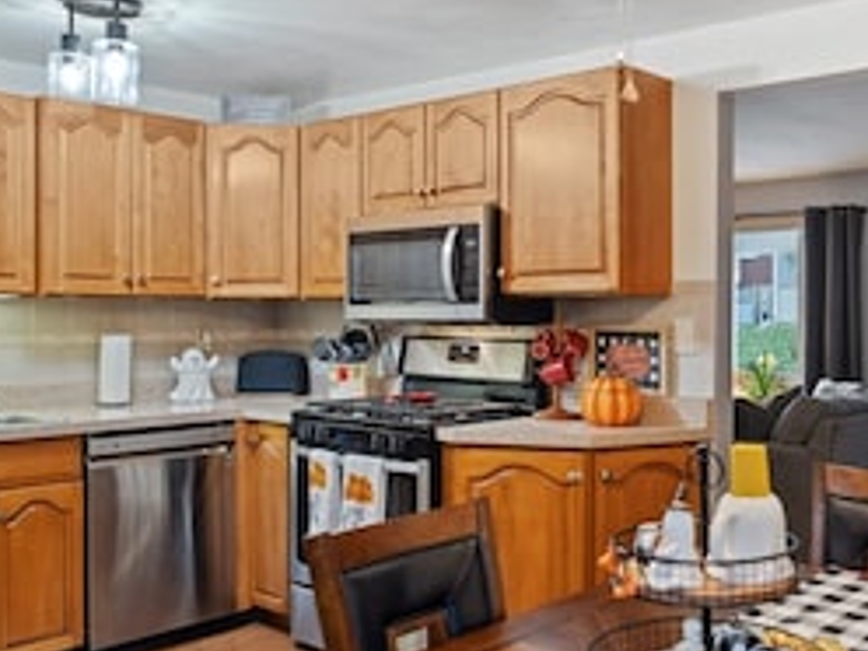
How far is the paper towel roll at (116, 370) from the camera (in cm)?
433.6
